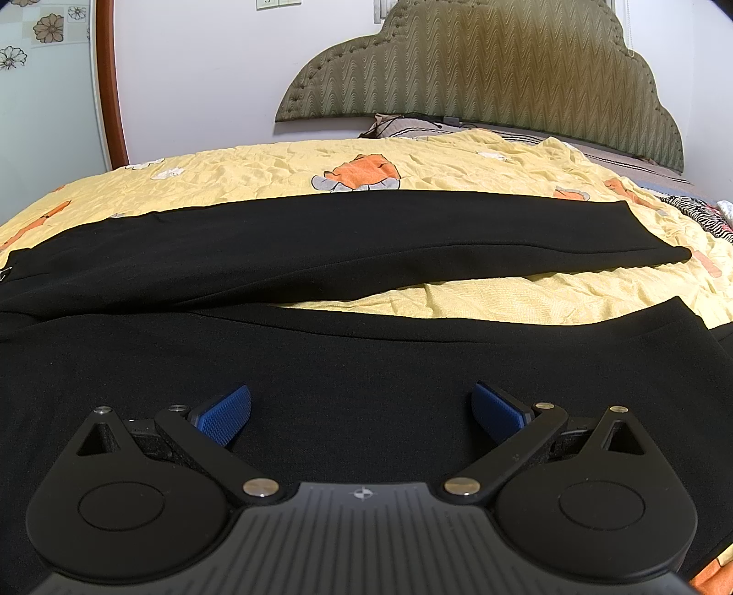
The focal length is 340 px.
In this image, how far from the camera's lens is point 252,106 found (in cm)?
115.8

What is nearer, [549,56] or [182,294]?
[182,294]

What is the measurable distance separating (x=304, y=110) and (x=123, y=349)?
1.27 metres

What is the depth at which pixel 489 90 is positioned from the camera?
1.12m

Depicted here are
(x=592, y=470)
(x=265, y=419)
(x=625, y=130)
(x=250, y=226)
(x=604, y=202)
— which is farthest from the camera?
(x=625, y=130)

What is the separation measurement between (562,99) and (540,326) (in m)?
1.54

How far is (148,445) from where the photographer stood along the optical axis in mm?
74

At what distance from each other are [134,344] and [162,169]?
538mm

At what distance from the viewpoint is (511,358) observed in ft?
0.54

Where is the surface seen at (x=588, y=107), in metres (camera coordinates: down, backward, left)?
(-0.934, -1.140, -1.039)

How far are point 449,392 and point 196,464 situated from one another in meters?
0.12

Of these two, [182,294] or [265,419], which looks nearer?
[265,419]

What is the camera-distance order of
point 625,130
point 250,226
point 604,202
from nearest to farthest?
point 250,226
point 604,202
point 625,130

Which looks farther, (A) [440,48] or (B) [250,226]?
(A) [440,48]

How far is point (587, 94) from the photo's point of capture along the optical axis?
1.10m

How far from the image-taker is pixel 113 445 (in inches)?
2.56

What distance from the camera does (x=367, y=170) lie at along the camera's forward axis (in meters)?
0.42

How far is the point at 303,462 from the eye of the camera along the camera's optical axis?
4.84 inches

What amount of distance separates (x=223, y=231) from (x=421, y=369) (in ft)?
0.66

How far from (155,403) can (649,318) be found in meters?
0.29

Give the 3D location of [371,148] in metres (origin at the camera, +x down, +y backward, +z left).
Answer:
(-0.287, -0.567, -0.012)

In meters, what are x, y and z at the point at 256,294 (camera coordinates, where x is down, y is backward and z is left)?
(-0.009, -0.196, 0.063)

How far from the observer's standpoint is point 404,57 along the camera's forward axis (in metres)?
1.04
